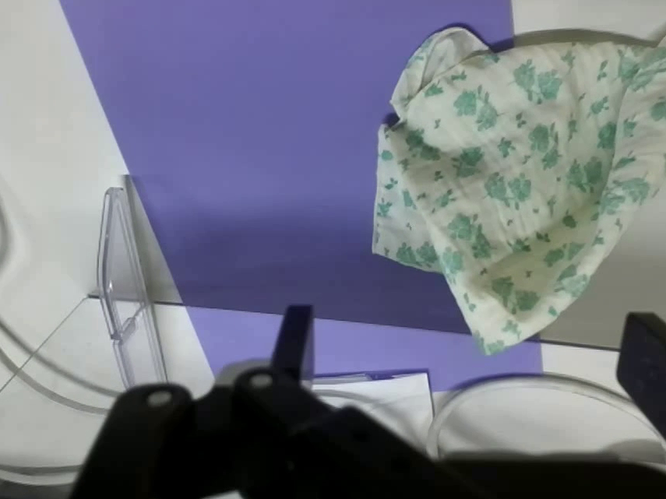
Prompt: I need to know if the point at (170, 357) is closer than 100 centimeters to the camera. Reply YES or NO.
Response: YES

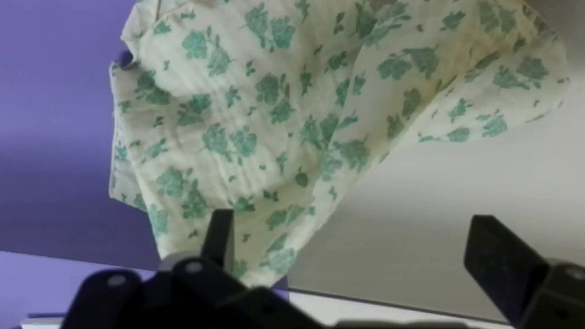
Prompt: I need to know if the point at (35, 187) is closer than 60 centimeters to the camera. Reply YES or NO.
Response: YES

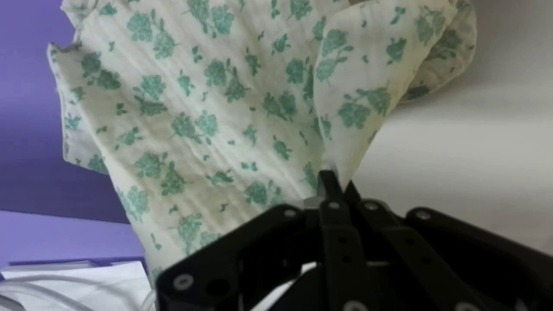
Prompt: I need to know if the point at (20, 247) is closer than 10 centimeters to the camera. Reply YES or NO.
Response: NO

